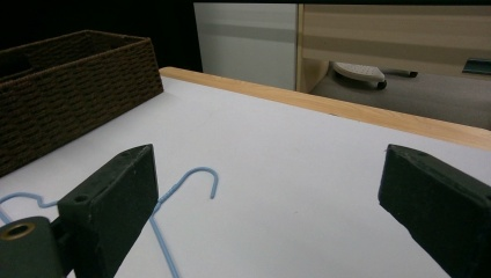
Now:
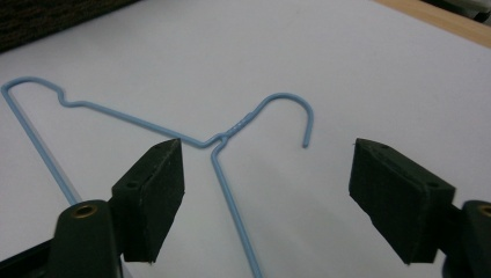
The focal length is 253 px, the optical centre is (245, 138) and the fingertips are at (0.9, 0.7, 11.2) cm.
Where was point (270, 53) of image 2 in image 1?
[190, 144]
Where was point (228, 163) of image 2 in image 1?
[162, 221]
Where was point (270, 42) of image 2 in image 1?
[190, 136]
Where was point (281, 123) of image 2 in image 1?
[197, 187]
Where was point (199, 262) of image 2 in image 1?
out of view
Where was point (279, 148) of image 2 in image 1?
[196, 203]
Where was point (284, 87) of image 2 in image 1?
[199, 163]
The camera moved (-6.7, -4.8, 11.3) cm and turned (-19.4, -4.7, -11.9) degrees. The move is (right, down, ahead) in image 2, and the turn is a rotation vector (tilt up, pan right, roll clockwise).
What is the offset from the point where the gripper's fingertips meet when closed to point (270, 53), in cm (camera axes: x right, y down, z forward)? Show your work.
Same point in image 1: (190, 144)
Lens distortion: small
Without the rotation = (190, 144) rotated by (19.4, 4.7, 11.9) degrees = (218, 47)
Shift in x = 218 - 270 = -52 px
Pixels from centre = 218 - 245 = -27 px
Depth = (focal length · move right - pixels from centre · move ahead) / shift = (253 · (-6.7) - (-27) · 11.3) / (-52) = (-1695.1 - (-305.1)) / (-52) = -1390 / (-52) = 26.7 cm
Right of the camera = (x - centre x) · depth / focal length = (270 - 245) · 26.7 / 253 = 2.6 cm
Down from the camera = (y - centre y) · depth / focal length = (53 - 138) · 26.7 / 253 = -9.0 cm
Offset = (right, down, depth) - fingertips = (2.6, -9.0, 26.7) - (0.9, 0.7, 11.2) = (1.7, -9.7, 15.5) cm
Between the fingers? no
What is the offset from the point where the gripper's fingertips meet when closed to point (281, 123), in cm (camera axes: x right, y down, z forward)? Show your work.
Same point in image 1: (197, 187)
Lens distortion: small
Without the rotation = (197, 187) rotated by (19.4, 4.7, 11.9) degrees = (218, 92)
Shift in x = 218 - 281 = -63 px
Pixels from centre = 218 - 245 = -27 px
Depth = (focal length · move right - pixels from centre · move ahead) / shift = (253 · (-6.7) - (-27) · 11.3) / (-63) = (-1695.1 - (-305.1)) / (-63) = -1390 / (-63) = 22.1 cm
Right of the camera = (x - centre x) · depth / focal length = (281 - 245) · 22.1 / 253 = 3.1 cm
Down from the camera = (y - centre y) · depth / focal length = (123 - 138) · 22.1 / 253 = -1.3 cm
Offset = (right, down, depth) - fingertips = (3.1, -1.3, 22.1) - (0.9, 0.7, 11.2) = (2.2, -2.0, 10.9) cm
Between the fingers? no
